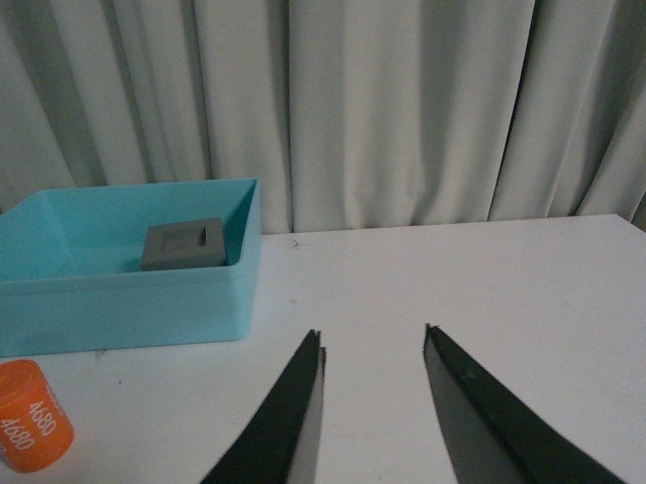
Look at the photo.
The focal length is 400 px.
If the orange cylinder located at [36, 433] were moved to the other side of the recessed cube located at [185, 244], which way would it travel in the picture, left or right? right
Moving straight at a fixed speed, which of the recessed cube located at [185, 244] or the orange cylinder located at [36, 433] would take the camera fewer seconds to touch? the orange cylinder
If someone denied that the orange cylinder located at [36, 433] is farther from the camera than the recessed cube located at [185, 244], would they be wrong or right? right
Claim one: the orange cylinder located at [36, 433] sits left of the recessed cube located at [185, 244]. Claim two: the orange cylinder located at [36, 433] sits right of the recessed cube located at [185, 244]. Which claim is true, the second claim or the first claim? the first claim
